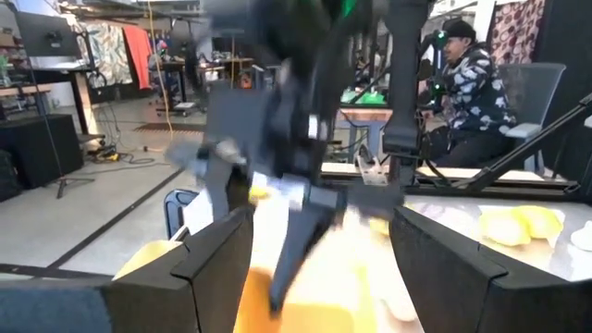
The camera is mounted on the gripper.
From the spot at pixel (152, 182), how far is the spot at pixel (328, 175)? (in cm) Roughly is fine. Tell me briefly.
Somewhere around 255 centimetres.
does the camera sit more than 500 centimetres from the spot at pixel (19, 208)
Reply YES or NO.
NO
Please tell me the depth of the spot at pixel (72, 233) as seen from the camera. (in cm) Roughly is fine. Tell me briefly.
Close to 200 centimetres.
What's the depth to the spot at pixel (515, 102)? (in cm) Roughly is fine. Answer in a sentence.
It's roughly 180 centimetres from the lens.
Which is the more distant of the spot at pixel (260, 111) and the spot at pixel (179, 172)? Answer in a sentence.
I think the spot at pixel (179, 172).
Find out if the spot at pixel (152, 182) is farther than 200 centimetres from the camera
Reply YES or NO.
YES
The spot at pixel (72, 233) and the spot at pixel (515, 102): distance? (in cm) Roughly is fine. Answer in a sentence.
It's about 297 centimetres.
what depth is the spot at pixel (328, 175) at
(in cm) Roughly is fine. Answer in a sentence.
I'd say 69 centimetres.
